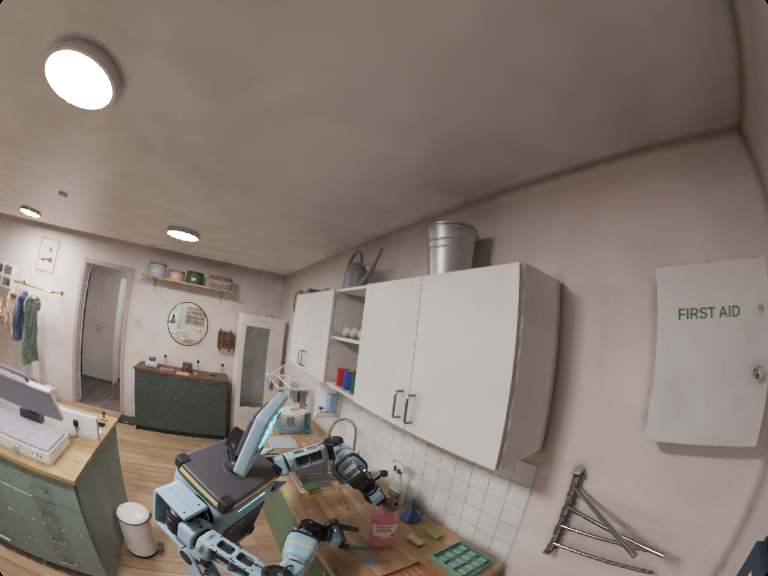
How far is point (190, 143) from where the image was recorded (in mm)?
980

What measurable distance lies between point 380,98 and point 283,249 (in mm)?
2268

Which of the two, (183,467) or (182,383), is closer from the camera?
(183,467)

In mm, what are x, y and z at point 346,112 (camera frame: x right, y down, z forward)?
(-125, -587, 835)

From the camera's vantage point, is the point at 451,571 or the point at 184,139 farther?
the point at 184,139

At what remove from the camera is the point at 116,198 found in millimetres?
1522

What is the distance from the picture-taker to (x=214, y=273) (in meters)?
3.74

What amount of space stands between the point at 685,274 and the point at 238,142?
1.61 metres

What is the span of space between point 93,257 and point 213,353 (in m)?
2.43

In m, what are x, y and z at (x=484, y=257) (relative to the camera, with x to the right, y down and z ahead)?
(0.457, -0.139, 1.251)

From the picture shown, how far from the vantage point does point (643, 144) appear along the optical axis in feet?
2.03

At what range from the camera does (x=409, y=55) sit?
0.58 m

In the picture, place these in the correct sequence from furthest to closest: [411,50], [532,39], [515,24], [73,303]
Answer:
[73,303], [411,50], [532,39], [515,24]

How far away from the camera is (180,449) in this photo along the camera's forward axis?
253.3cm

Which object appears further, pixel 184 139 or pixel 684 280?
pixel 184 139

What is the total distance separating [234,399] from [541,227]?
151.58 inches

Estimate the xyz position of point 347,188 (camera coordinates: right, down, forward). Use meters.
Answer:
(-0.186, -0.506, 1.399)

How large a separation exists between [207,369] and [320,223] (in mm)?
3157

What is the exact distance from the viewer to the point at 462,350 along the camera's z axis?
88.9 cm

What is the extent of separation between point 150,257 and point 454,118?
4.32 m

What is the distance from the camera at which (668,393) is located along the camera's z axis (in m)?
0.43

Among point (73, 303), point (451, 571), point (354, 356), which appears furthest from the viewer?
point (73, 303)

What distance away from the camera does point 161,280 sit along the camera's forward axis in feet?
10.75
